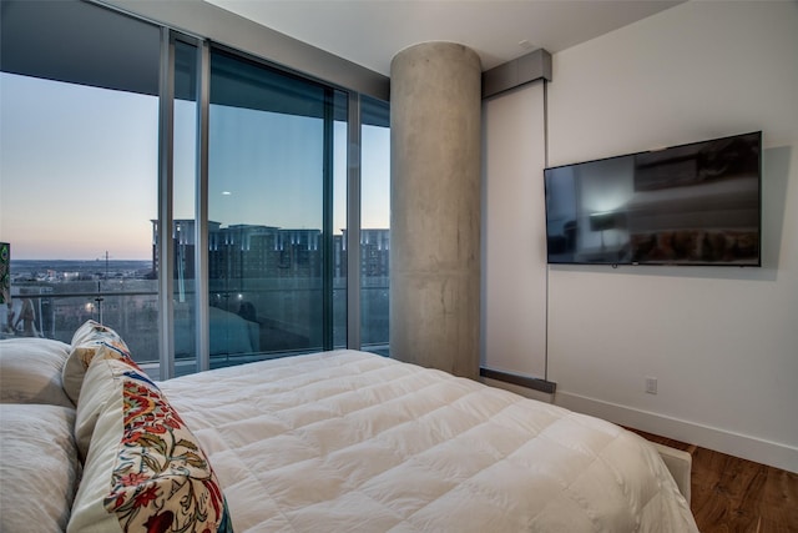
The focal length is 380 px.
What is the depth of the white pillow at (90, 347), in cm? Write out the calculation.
Edges: (63, 388), (127, 345)
Actual size ≈ 23.5 cm
Size in the image = √((127 − 63)² + (388 − 345)²) = 77 px
Distance from the camera = focal length × actual size / size in the image = 380 × 23.5 / 77 = 116.0 cm
